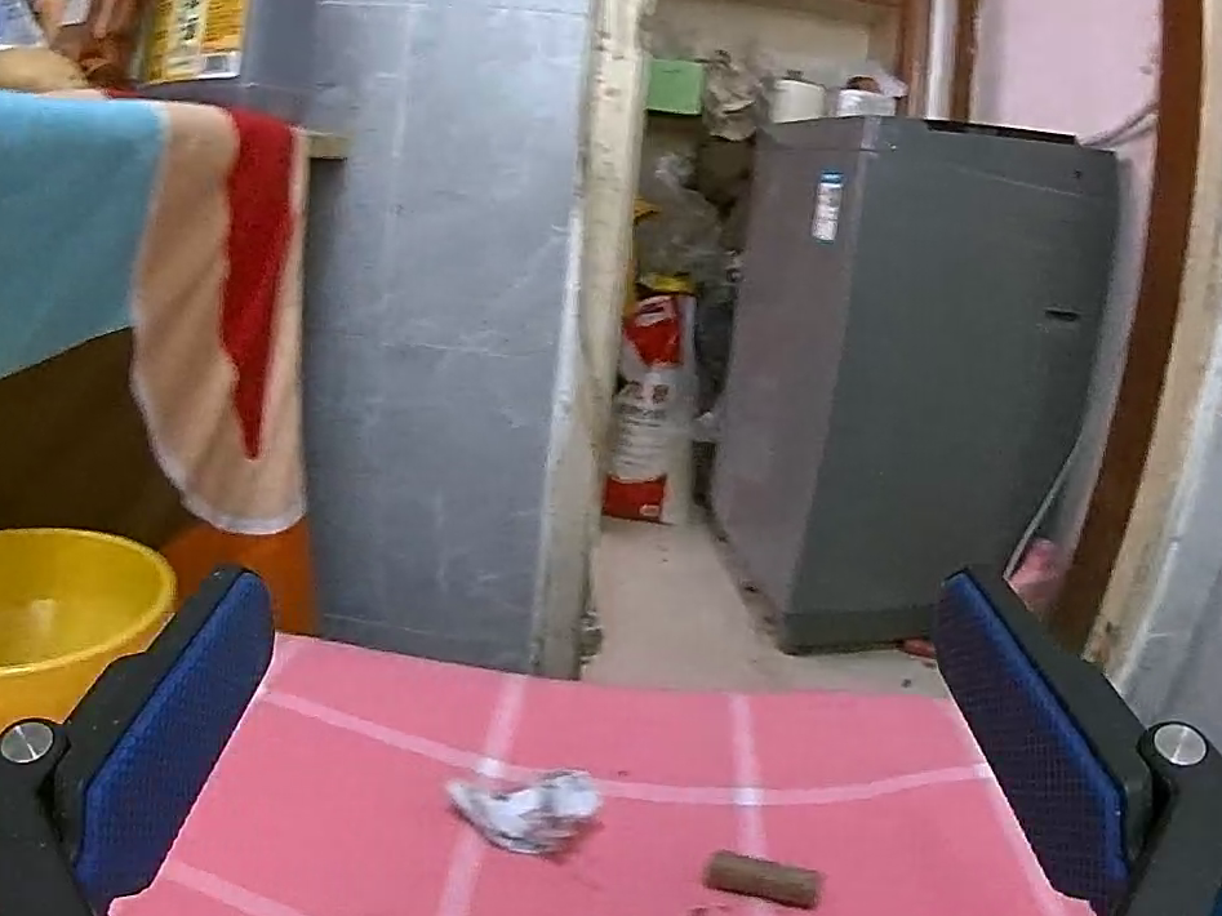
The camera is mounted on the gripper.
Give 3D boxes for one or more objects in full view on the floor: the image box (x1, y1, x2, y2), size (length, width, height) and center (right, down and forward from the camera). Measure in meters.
1. brown cylinder: [703, 851, 822, 910]; [0.041, 0.009, 0.015]; [0.054, 0.158, 0.255] m
2. crumpled white paper: [446, 770, 601, 855]; [0.053, 0.021, 0.023]; [-0.033, 0.131, 0.274] m

